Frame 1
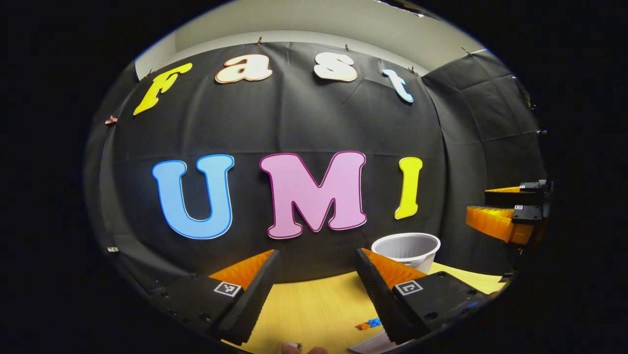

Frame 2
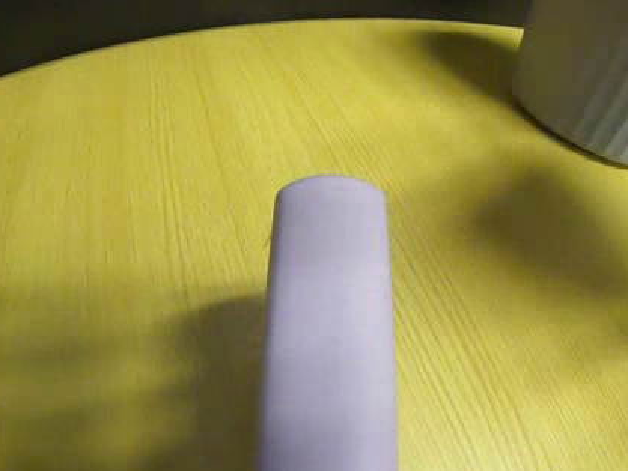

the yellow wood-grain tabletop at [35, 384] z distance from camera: 180 millimeters.
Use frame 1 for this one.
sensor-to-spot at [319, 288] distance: 467 millimeters.
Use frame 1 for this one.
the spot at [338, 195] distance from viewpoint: 510 millimeters.
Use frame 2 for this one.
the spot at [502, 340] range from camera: 211 millimeters.
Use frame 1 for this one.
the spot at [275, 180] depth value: 460 millimeters.
